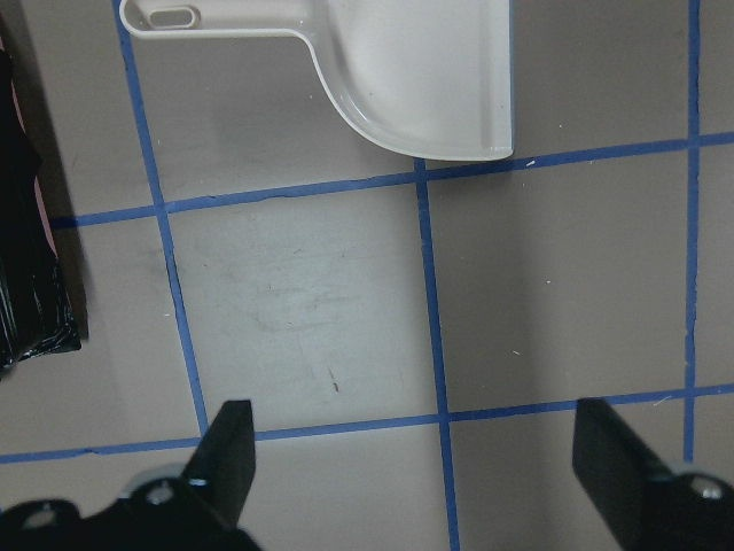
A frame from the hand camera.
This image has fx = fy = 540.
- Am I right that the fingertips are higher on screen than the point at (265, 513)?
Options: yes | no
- yes
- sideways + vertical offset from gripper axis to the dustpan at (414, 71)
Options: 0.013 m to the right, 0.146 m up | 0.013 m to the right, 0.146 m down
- 0.013 m to the right, 0.146 m up
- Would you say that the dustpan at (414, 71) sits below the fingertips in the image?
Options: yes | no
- no
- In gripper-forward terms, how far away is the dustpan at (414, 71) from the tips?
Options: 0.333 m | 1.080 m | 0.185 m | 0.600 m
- 0.333 m
